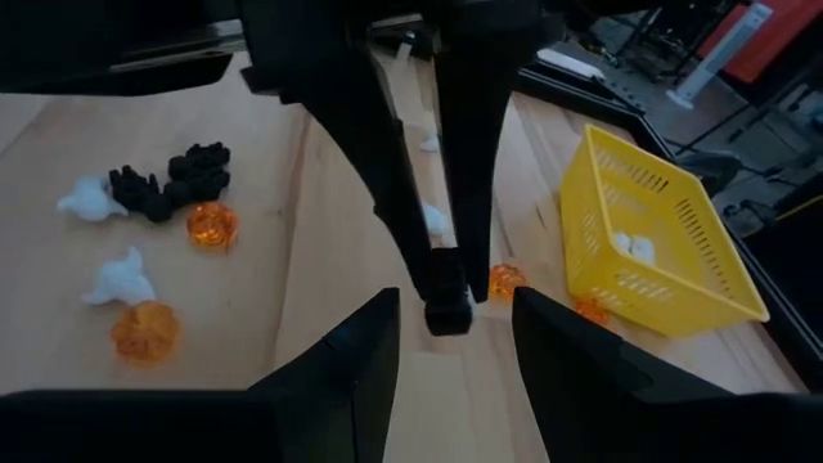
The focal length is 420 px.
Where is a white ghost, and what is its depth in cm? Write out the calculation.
Pixel: (121, 283)
Endpoints: (84, 295), (142, 273)
Apparent size = sqrt((142 - 84)^2 + (295 - 273)^2) = 62 px
Actual size: about 2.4 cm
Distance from the camera = focal length * actual size / apparent size = 420 * 2.4 / 62 = 16.3 cm
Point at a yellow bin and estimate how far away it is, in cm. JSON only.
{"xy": [630, 194], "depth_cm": 36.6}
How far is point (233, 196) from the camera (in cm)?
23.0
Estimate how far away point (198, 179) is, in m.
0.216
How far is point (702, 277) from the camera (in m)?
0.299
